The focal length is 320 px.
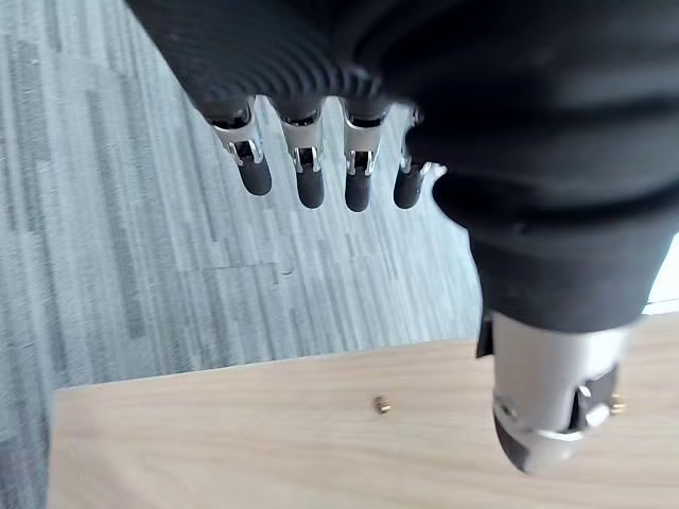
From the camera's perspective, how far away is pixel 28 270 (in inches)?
20.91

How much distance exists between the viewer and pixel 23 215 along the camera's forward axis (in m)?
0.543

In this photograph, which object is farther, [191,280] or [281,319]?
[281,319]

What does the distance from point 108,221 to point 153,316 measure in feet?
0.691

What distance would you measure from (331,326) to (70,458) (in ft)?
2.602

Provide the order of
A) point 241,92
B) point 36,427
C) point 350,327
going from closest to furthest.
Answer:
1. point 241,92
2. point 36,427
3. point 350,327

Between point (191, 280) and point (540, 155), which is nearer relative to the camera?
point (540, 155)

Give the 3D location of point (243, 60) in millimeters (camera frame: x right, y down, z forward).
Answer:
(-22, -41, 66)

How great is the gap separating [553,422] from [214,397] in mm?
217

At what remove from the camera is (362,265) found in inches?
54.66

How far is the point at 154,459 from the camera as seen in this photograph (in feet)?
0.855

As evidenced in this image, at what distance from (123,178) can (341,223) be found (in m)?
0.785

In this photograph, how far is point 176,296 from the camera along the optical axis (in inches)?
28.30

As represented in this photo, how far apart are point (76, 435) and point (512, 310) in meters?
0.499

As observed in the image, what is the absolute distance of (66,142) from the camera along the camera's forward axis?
62.0cm

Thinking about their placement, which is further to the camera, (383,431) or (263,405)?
(263,405)

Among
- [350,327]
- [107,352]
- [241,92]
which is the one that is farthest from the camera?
[350,327]

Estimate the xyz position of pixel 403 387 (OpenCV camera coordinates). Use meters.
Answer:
(0.024, 0.055, 0.143)

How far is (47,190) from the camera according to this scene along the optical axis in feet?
1.898

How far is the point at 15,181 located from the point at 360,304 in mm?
1020

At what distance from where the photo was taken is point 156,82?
807 millimetres

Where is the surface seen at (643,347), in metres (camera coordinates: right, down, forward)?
(0.093, 0.027, 0.102)

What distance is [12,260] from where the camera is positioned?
20.38 inches
